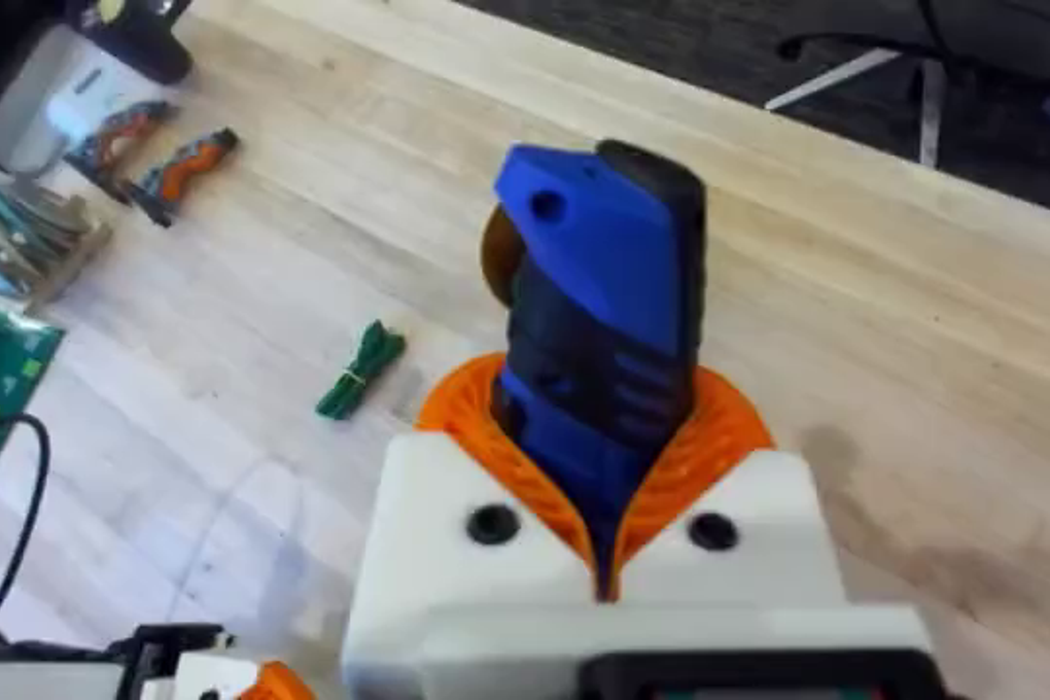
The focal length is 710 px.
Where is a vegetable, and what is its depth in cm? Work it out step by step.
Position in the image: (360, 370)
Edge pixels: (334, 419), (390, 330)
Size in pixels = sqrt((390 - 334)**2 + (419 - 330)**2) = 105 px
True size ~ 9.3 cm
Depth = focal length * true size / size in pixels = 710 * 9.3 / 105 = 62.9 cm
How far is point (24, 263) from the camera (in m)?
0.726
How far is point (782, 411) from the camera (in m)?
0.562
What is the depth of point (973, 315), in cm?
55.1
